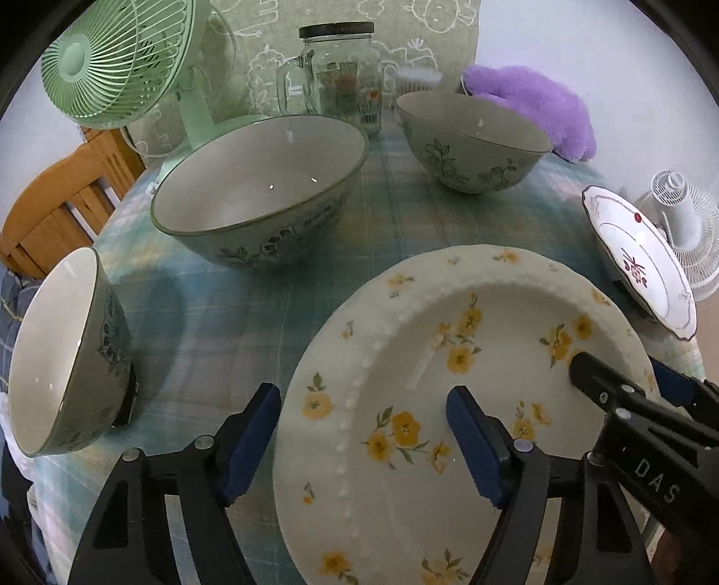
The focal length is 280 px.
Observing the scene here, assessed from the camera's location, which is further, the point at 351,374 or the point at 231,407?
the point at 231,407

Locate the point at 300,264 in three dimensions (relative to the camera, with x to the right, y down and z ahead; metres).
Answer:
(-0.039, -0.031, 0.170)

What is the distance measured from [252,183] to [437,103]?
0.572ft

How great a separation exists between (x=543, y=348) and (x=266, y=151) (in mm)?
212

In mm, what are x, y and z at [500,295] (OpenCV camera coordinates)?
(70, -9, 129)

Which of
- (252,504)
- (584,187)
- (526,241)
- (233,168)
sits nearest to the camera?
(252,504)

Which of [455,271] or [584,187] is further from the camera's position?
[584,187]

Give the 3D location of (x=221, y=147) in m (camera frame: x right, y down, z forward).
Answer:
(-0.097, -0.115, 0.147)

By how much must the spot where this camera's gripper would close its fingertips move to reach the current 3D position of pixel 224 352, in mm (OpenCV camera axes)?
(-78, -13, 11)

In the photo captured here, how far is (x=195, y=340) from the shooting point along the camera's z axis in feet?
0.475

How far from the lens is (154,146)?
30.7 cm

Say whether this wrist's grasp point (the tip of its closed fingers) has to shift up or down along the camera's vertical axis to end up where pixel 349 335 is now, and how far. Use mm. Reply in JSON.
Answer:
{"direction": "up", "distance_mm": 26}

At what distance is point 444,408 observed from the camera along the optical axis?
0.119 m

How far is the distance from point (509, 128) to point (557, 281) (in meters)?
0.157

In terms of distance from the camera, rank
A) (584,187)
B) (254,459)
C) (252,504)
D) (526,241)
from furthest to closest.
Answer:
(584,187)
(526,241)
(252,504)
(254,459)

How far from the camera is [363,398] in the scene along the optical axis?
10.2 centimetres

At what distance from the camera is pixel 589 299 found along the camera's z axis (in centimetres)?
11.7

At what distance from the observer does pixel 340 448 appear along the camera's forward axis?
9.0cm

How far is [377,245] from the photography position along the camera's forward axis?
17.7cm

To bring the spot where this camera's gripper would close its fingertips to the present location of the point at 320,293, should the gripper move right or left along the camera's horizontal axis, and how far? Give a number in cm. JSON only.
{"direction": "left", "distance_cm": 2.4}

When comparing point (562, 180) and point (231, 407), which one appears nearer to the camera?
point (231, 407)

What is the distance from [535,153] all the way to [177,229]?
0.217 meters

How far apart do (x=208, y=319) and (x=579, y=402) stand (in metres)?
0.223

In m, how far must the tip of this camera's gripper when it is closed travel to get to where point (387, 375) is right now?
0.024

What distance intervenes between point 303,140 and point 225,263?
9.8cm

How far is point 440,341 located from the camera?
4.96 inches

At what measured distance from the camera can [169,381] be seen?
0.431 ft
